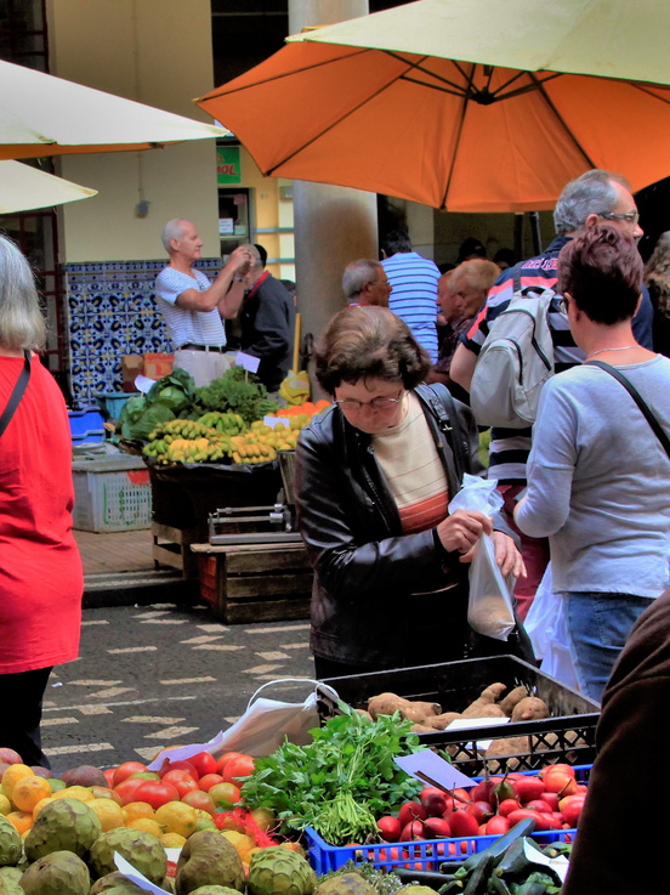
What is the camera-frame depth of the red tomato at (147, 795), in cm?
392.6
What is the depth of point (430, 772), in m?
3.81
